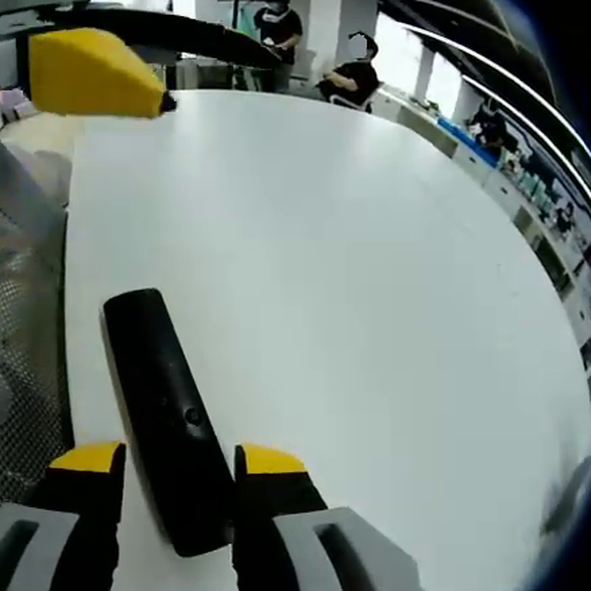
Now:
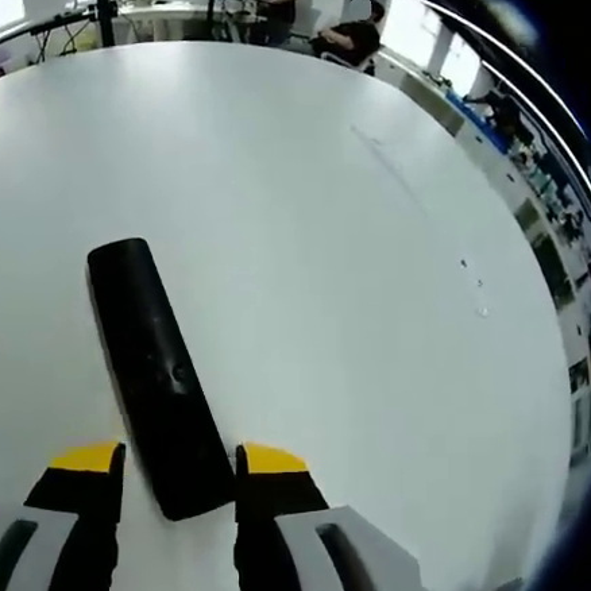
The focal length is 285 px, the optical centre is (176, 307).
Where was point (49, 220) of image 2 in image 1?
[297, 231]
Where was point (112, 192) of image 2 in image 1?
[329, 216]
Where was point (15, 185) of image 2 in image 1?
[233, 197]
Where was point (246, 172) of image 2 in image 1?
[389, 211]
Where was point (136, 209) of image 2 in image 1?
[354, 231]
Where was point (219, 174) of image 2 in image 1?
[379, 212]
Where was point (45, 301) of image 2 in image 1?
[338, 290]
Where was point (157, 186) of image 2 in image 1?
[353, 217]
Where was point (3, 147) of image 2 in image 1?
[177, 161]
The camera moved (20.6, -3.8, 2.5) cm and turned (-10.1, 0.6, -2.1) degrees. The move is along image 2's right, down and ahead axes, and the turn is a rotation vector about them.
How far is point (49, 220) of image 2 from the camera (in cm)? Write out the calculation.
In image 1: (297, 231)
Lens distortion: too large to triangulate
Estimated depth ≈ 19.3 cm
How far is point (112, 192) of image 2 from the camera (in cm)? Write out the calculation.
In image 1: (329, 216)
Lens distortion: too large to triangulate
Estimated depth ≈ 20.4 cm
